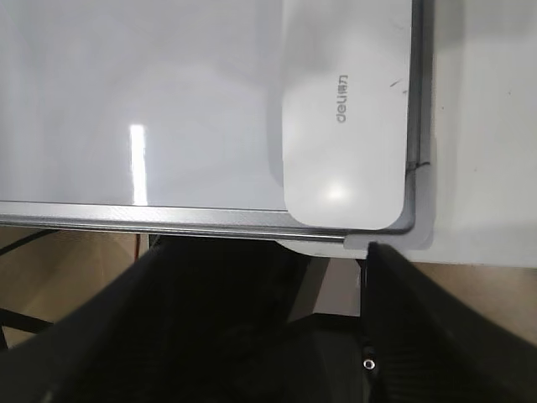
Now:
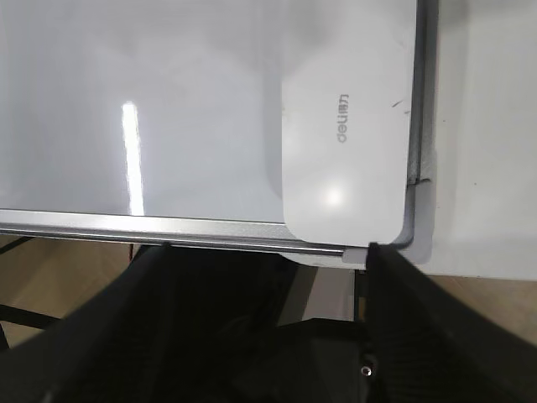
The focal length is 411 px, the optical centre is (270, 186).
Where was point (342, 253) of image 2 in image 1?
[344, 239]
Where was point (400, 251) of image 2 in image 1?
[401, 236]
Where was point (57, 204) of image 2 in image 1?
[62, 196]
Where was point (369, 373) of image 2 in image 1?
[372, 366]
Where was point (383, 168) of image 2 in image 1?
[383, 148]
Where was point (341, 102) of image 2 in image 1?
[340, 82]
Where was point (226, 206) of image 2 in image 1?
[228, 195]
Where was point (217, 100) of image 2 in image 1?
[220, 89]
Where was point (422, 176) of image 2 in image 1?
[422, 160]
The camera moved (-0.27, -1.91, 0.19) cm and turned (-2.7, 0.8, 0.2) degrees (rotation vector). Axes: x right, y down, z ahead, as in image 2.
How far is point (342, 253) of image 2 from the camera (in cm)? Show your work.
Same point in image 1: (344, 239)
Lens distortion: small
Corrected for the turn = (344, 239) rotated by (2.7, -0.8, -0.2) degrees = (338, 219)
Disparity in y = 219 - 253 = -34 px
Pixels from centre = 219 - 186 = 33 px
Depth = (focal length · move down - pixels from centre · move ahead) / disparity = (411 · (-1.91) - 33 · 0.19) / (-34) = (-785.01 - 6.27) / (-34) = -791.28 / (-34) = 23.3 cm
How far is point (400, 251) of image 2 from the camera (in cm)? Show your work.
Same point in image 1: (401, 236)
Lens distortion: small
Corrected for the turn = (401, 236) rotated by (2.7, -0.8, -0.2) degrees = (394, 216)
Disparity in y = 216 - 251 = -35 px
Pixels from centre = 216 - 186 = 30 px
Depth = (focal length · move down - pixels from centre · move ahead) / disparity = (411 · (-1.91) - 30 · 0.19) / (-35) = (-785.01 - 5.7) / (-35) = -790.71 / (-35) = 22.6 cm
